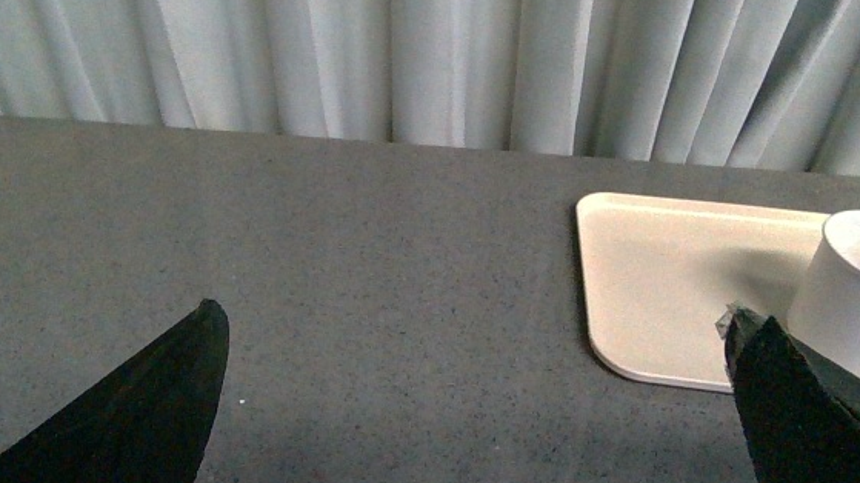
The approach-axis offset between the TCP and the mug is 20.8 centimeters.
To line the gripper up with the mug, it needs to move 25.6 centimeters to the right.
